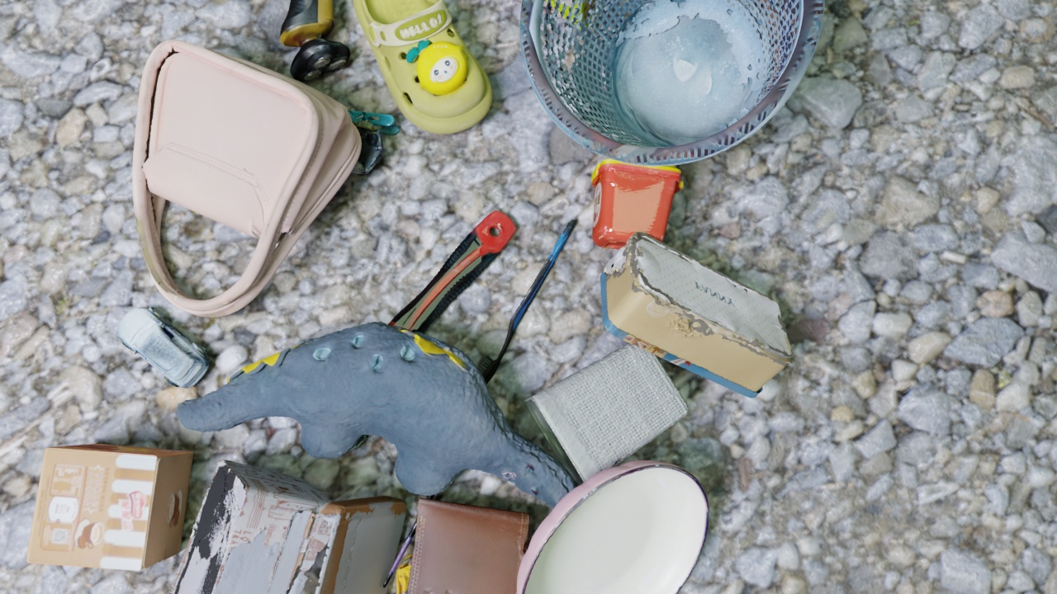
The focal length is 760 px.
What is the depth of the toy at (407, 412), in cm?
65.3
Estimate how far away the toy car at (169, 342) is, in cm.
69.5
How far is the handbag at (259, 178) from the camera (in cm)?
68.7
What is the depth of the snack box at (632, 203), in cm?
70.6
